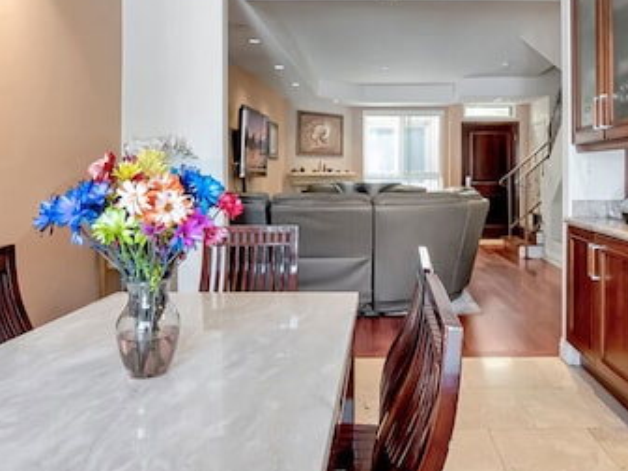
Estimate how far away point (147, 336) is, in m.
1.188
